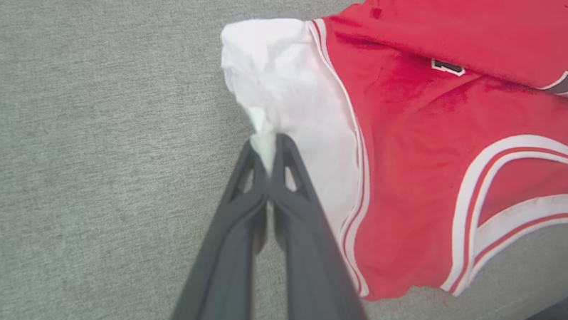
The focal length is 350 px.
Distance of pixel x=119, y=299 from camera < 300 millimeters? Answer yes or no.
yes
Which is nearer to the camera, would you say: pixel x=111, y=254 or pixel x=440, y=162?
Looking at pixel x=111, y=254 and pixel x=440, y=162, the camera sits closer to pixel x=111, y=254.
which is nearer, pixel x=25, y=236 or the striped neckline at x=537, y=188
Between pixel x=25, y=236 and the striped neckline at x=537, y=188, the one closer to the camera is pixel x=25, y=236.
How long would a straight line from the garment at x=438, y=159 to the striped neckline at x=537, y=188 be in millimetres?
Measured in 3D, the distance from the garment at x=438, y=159 to the striped neckline at x=537, y=188 is 81 millimeters.
